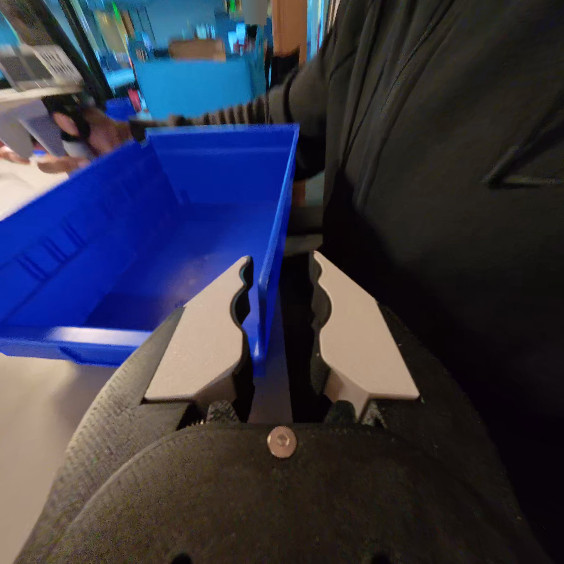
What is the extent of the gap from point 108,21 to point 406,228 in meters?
6.959

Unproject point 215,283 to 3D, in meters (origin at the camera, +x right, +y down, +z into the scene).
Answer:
(-0.030, 0.001, 0.107)

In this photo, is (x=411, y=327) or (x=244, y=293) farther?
(x=411, y=327)

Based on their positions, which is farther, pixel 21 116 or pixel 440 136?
pixel 21 116

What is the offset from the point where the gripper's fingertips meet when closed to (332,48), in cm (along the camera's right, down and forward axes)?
(6.0, -25.9, 12.6)

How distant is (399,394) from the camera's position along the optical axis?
0.063m

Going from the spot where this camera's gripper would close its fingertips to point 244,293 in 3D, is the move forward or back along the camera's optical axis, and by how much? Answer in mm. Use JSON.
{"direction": "back", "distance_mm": 48}

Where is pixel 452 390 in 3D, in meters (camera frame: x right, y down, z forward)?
(0.046, 0.029, 0.064)

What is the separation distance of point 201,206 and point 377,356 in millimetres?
382

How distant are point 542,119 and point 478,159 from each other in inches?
1.03

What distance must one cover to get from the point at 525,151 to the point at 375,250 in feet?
0.365

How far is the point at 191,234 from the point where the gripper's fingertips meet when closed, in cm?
22.5

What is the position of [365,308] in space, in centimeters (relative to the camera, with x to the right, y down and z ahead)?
(3.3, 1.0, 9.2)

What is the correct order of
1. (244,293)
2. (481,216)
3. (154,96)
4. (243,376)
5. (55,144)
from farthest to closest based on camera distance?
(154,96) > (55,144) > (481,216) > (244,293) > (243,376)

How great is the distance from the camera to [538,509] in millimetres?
138

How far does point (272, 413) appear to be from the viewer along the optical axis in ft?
0.551

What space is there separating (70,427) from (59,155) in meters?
0.301

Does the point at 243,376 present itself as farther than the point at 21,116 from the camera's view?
No

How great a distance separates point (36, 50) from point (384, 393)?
50.3 cm

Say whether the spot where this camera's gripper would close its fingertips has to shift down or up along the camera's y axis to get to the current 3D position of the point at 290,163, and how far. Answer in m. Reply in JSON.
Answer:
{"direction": "up", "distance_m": 0.096}

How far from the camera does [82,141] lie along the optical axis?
0.954ft

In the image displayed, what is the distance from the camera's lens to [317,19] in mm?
3287

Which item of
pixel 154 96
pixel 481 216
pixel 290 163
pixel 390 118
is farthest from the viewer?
pixel 154 96

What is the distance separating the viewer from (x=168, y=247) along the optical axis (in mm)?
312

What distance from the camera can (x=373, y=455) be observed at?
48 mm

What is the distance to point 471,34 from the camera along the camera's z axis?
0.419 feet

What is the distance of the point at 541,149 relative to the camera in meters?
0.109
